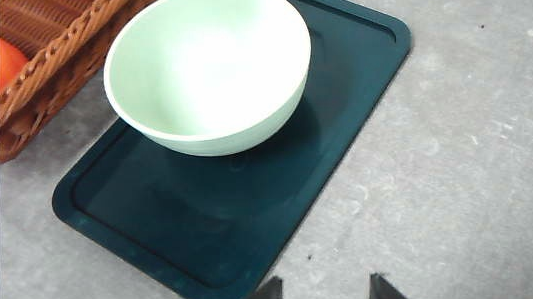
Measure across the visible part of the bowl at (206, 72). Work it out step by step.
Physical size ≈ 13.1 cm
Opposite edges: (104, 69), (307, 69)
Apparent size = 307 − 104 = 203 px
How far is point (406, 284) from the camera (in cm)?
28.0
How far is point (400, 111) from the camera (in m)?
0.340
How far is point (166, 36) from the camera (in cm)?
32.7
